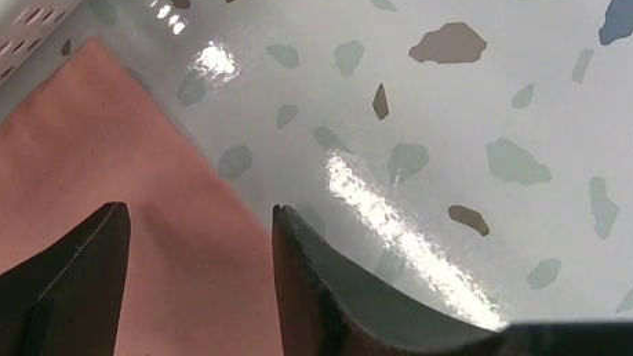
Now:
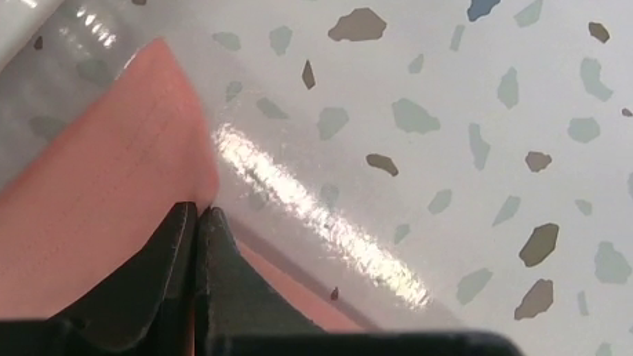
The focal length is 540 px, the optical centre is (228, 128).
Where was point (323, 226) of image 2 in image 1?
hidden
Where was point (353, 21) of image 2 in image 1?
[443, 38]
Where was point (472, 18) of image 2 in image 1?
[605, 41]
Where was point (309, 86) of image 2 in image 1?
[381, 116]
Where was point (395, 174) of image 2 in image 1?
[485, 233]
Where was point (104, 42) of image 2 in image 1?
[140, 52]
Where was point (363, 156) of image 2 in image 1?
[444, 208]
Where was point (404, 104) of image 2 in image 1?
[504, 146]
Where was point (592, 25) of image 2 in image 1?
out of view
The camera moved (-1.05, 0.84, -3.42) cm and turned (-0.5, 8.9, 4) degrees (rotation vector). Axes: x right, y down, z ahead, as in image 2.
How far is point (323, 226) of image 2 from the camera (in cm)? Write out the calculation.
Match in image 1: hidden, so can't triangulate
Estimated depth ≈ 20.8 cm
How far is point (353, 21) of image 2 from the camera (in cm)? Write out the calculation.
Match in image 1: (443, 38)
Lens distortion: small
Corrected for the turn = (443, 38) rotated by (0.5, -8.9, -4) degrees = (345, 26)
Disparity in x = 345 - 353 = -8 px, too small to triangulate
Estimated depth ≈ 20.6 cm
